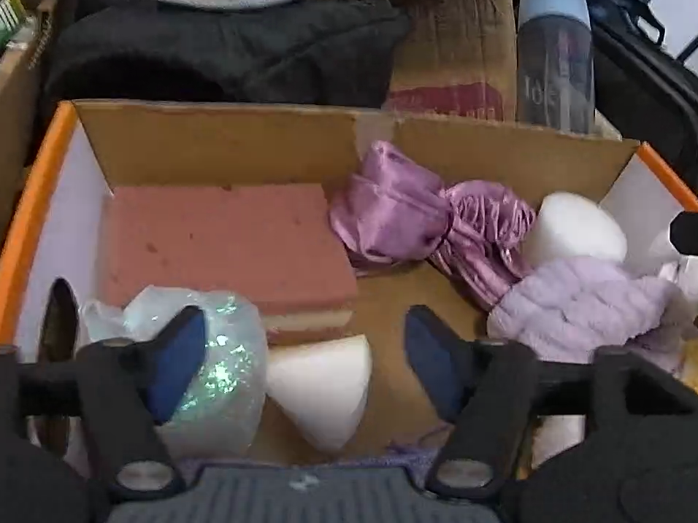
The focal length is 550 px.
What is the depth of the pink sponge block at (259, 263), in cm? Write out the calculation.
Actual size ≈ 10.3 cm
Opposite edges: (99, 263), (349, 263)
Apparent size = 349 - 99 = 250 px
Distance = focal length · actual size / apparent size = 550 · 10.3 / 250 = 22.7 cm
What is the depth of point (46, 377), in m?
0.085
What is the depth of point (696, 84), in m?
0.558
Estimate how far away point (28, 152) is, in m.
0.285
